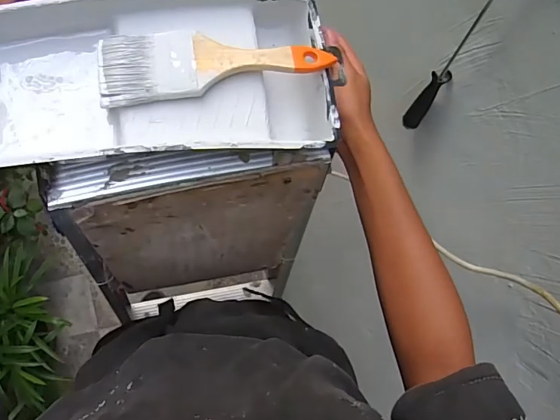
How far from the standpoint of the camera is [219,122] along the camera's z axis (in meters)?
0.382

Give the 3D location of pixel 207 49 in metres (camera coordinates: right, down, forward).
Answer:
(-0.056, -0.137, 0.374)

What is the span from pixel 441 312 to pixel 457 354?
45mm

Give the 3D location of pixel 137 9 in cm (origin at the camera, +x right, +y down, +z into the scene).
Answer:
(-11.5, -18.3, 37.2)

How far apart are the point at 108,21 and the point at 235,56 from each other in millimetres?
123

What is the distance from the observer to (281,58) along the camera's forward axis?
0.381m

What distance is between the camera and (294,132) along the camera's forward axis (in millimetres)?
440

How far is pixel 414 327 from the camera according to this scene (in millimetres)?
434

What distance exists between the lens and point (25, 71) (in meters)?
0.371

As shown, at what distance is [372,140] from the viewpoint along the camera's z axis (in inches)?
19.24

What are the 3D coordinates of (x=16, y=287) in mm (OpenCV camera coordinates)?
(-1077, 297, 1667)

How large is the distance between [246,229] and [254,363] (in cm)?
22.0

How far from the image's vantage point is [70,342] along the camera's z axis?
2.156 m

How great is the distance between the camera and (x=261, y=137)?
1.262ft

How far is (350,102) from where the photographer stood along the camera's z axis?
0.481 m
